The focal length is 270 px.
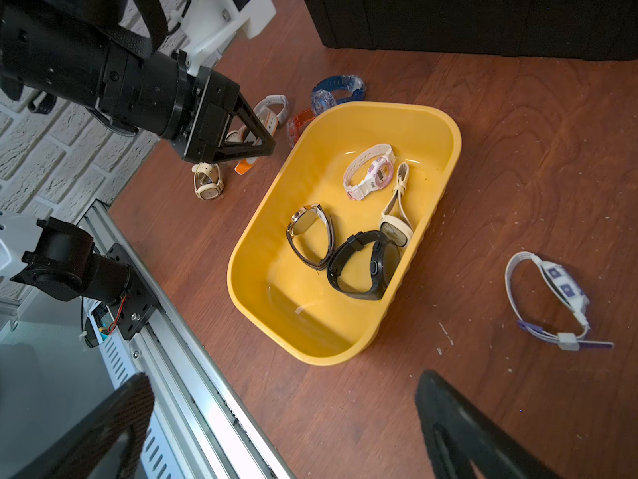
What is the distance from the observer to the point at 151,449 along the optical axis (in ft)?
0.965

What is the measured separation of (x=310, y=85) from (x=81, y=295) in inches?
18.22

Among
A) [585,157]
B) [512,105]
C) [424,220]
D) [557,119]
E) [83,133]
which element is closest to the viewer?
[424,220]

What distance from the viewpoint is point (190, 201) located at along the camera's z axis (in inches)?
17.60

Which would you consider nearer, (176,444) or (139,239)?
(176,444)

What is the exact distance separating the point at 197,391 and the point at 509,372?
30.9 centimetres

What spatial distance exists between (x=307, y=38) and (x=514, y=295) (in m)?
0.507

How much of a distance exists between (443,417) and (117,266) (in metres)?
0.477

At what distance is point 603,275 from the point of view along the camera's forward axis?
22.7cm

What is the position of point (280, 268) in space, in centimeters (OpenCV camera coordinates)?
(-4.9, 3.2, 32.4)

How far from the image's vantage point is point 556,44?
30.1cm

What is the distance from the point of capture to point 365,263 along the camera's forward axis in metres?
0.290

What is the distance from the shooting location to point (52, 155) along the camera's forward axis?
495mm

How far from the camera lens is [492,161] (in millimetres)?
290

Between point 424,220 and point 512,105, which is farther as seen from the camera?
point 512,105

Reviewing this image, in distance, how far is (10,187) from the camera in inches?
18.19

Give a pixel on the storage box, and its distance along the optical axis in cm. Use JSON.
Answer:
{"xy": [314, 331], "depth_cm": 28.0}

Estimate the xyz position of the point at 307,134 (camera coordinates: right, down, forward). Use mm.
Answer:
(-15, -115, 314)
